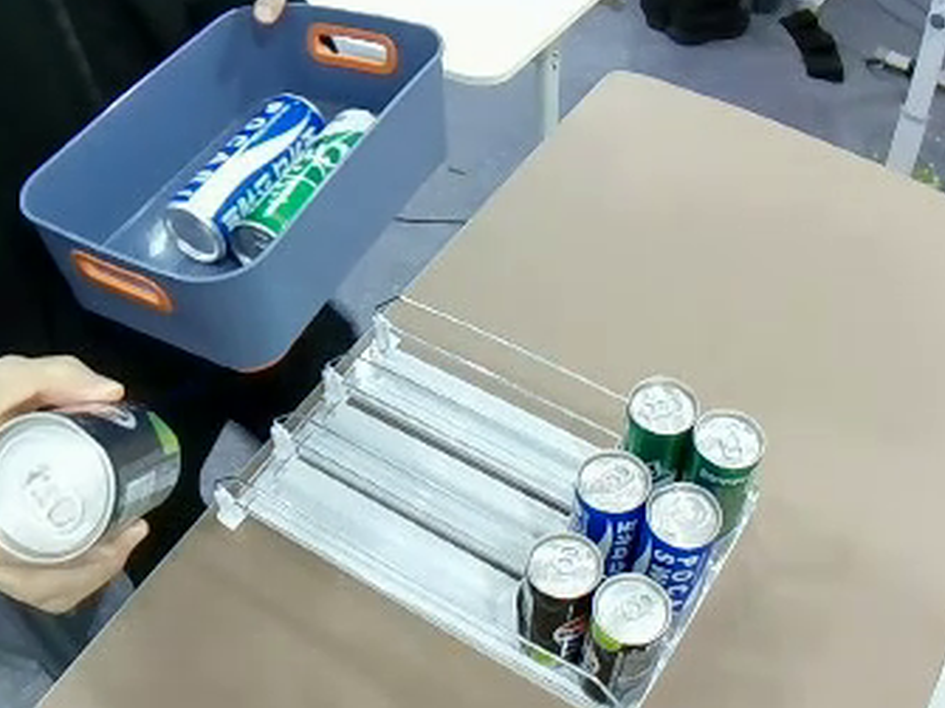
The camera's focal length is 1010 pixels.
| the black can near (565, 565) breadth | 5 centimetres |
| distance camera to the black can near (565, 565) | 66 centimetres |
